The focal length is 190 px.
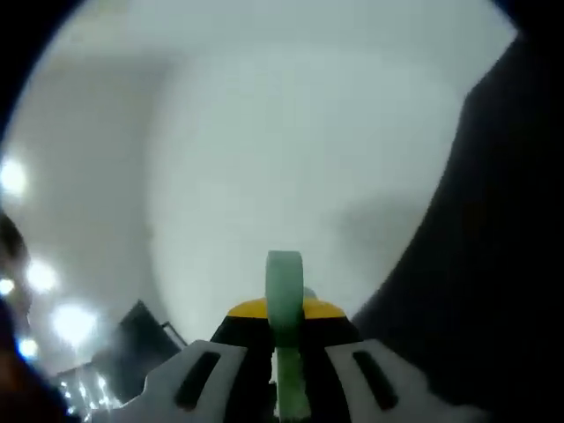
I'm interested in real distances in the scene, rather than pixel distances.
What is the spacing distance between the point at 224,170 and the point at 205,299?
2.862 feet

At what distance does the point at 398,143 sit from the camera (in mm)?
414

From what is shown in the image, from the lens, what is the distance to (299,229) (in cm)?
62.8

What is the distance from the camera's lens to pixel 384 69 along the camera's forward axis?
0.355 m

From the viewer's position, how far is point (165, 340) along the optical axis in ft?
1.752

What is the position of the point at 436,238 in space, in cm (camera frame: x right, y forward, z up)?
(31.2, 28.3, -5.2)

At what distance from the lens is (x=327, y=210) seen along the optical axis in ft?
1.850

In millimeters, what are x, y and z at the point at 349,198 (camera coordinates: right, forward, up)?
(194, 523, 42)

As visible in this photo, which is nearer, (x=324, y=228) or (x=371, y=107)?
(x=371, y=107)

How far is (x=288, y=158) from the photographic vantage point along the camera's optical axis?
1.909ft

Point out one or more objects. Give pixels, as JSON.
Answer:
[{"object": "dark mass", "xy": [493, 247]}]

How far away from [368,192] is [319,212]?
16.7 centimetres

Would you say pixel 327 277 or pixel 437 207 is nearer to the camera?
pixel 437 207

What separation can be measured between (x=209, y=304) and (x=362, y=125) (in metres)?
1.279

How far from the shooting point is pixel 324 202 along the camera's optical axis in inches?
22.15

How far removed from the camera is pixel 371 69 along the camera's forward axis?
375 mm

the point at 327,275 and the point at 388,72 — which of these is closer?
the point at 388,72

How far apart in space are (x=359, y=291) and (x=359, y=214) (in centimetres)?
27.7
